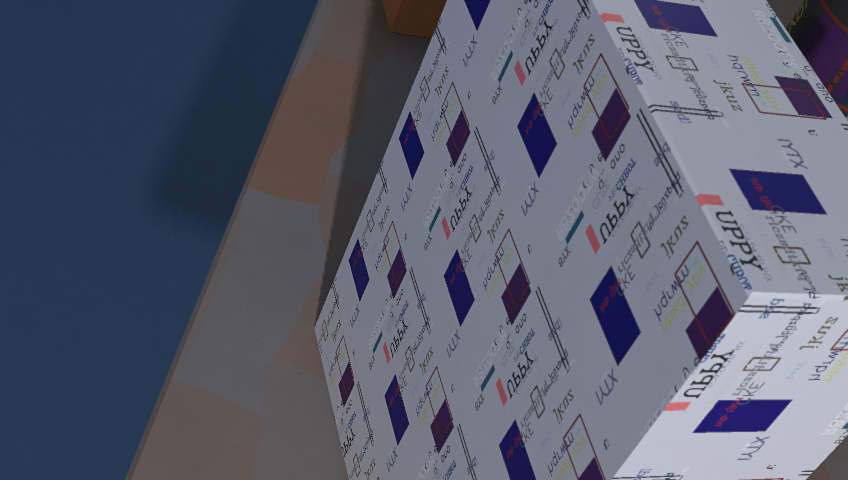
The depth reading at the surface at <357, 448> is 42.9 cm.
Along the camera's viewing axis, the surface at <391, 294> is 40.6 cm out.
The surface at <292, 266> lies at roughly 50.0 cm from the camera.
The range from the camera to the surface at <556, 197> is 30.7 cm.
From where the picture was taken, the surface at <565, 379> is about 29.9 cm away.
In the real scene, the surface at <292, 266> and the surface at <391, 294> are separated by 10.3 cm, point to point.
